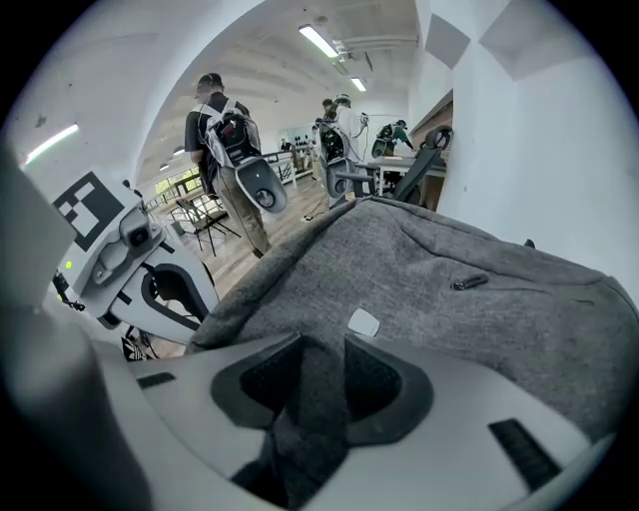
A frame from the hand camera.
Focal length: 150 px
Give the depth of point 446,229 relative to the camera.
Roughly 0.15 meters
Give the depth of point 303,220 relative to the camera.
Roughly 2.22 meters
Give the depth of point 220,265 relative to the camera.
Roughly 1.57 meters
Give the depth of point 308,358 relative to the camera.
Roughly 0.11 meters
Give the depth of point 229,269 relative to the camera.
Roughly 1.51 meters
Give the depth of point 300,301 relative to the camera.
Roughly 0.12 meters
